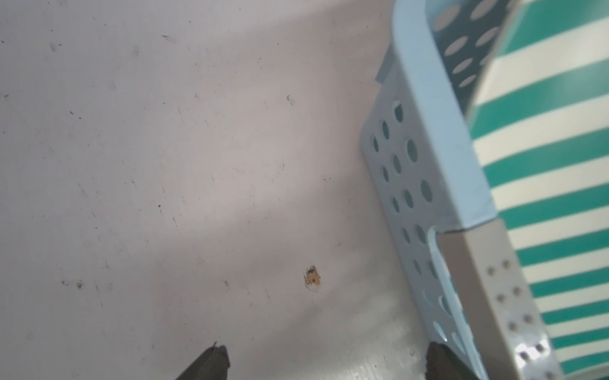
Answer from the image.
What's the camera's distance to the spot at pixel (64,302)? 126 millimeters
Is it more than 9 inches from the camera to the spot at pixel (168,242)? No
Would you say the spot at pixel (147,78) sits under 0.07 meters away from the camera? No
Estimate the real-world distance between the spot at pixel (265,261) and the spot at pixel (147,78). 119 millimeters
